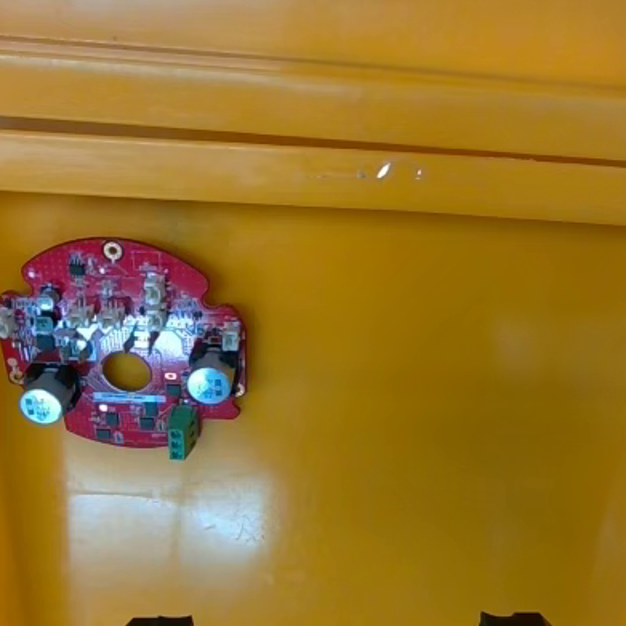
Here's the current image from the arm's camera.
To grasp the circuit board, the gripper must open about 9 cm.
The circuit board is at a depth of 22 cm.
